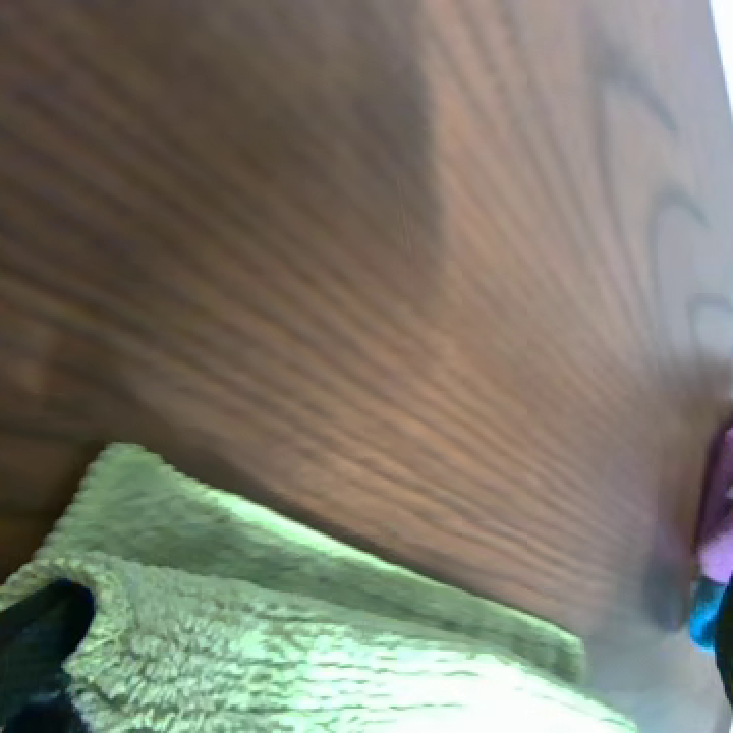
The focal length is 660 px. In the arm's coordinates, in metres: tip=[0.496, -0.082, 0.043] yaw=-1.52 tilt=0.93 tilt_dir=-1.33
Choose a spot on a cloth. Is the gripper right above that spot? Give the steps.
Cloth: pixel (263, 632)
Spot straight below the gripper: (193, 501)
Gap right in the image ≈ 0.003 m
Gap up in the image ≈ -0.023 m
Image right, in the arm's axes = (cos(yaw), sin(yaw)) = (cos(-1.52), sin(-1.52)) = (0.051, -0.999)
Image up, in the arm's axes = (-sin(yaw), cos(yaw)) = (0.999, 0.051)
Move = gap right × image right + gap up × image up = 0.003 × (0.051, -0.999) + (-0.023) × (0.999, 0.051) = (-0.023, -0.004) m
Goal = tip + move = (0.496, -0.082) + (-0.023, -0.004) = (0.473, -0.086) m
Length of the move = √((-0.023)² + (-0.004)²) = 0.023 m
Lined up (within 0.02 m)? 0.023 ≥ 0.02, so no
